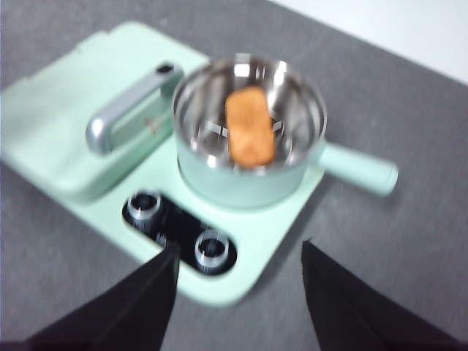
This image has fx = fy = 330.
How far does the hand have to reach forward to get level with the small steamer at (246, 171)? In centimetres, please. 16.8 centimetres.
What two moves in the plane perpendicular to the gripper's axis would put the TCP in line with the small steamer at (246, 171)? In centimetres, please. Right 0.5 centimetres, down 3.1 centimetres.
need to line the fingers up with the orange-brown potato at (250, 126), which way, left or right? Right.
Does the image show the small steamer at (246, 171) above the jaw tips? Yes.
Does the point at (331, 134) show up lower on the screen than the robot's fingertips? No.
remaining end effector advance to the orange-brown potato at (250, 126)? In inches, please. 8.5 inches.
